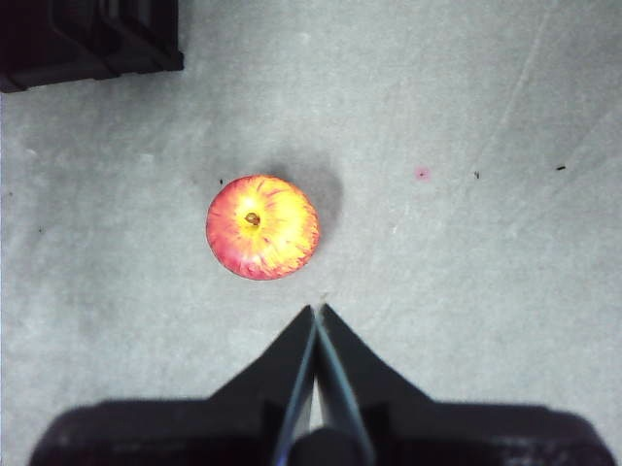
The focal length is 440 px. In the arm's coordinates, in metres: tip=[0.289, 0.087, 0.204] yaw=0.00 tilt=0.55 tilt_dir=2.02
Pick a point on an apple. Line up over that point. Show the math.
Apple: pixel (262, 225)
Spot straight below the gripper: (385, 298)
Gap right in the image: about -0.073 m
Gap up in the image: about 0.048 m
Image right, in the arm's axes = (cos(yaw), sin(yaw)) = (cos(0.00), sin(0.00)) = (1.000, 0.000)
Image up, in the arm's axes = (-sin(yaw), cos(yaw)) = (0.000, 1.000)
Move = gap right * image right + gap up * image up = -0.073 * (1.000, 0.000) + 0.048 * (0.000, 1.000) = (-0.073, 0.048) m
Target = tip + move = (0.289, 0.087) + (-0.073, 0.048) = (0.216, 0.135) m
Distance to move = sqrt((-0.073)^2 + 0.048^2) = 0.087 m
Lined up before the move (within 0.02 m)? 0.087 >= 0.02, so no
